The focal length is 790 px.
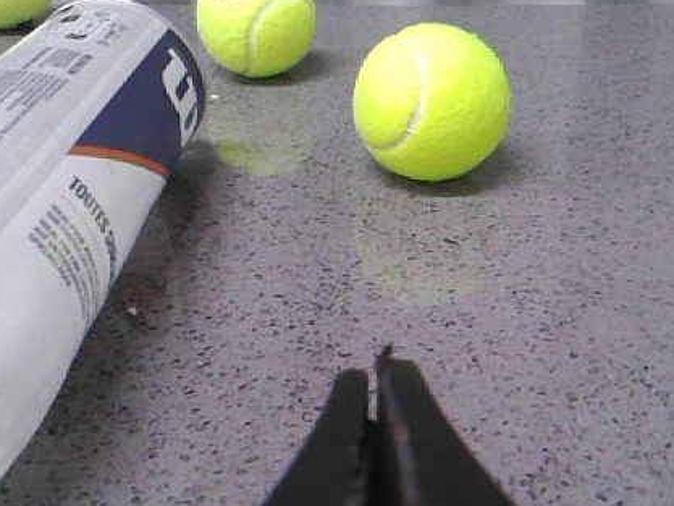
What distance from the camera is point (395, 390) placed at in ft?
0.342

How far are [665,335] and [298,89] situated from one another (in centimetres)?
25.8

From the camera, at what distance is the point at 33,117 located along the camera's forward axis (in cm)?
23.0

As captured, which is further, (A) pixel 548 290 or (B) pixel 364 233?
(B) pixel 364 233

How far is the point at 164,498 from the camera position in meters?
0.200

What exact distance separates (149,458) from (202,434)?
0.048 feet

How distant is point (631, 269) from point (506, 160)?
9.6cm

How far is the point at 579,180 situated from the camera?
0.342 meters

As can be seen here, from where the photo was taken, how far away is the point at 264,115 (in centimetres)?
41.0

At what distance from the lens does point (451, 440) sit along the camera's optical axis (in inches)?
3.59

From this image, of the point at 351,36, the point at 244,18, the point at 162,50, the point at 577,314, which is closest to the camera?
the point at 577,314

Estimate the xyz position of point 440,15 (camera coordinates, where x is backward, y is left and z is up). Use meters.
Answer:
(-0.573, -0.076, 0.174)

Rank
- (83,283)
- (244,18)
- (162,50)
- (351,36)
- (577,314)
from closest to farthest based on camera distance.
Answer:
(83,283), (577,314), (162,50), (244,18), (351,36)

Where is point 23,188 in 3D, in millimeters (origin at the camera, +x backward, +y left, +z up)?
(-204, 79, 17)

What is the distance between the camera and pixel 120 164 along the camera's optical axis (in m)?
0.245

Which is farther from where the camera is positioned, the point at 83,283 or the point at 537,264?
the point at 537,264

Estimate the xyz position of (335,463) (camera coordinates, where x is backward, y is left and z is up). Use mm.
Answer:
(-87, 0, -23)

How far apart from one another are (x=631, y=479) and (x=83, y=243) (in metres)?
0.153

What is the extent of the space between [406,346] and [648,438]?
73 mm

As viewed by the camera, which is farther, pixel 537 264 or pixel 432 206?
pixel 432 206

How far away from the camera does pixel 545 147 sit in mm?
372

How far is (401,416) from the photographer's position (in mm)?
97

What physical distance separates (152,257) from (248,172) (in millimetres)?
76
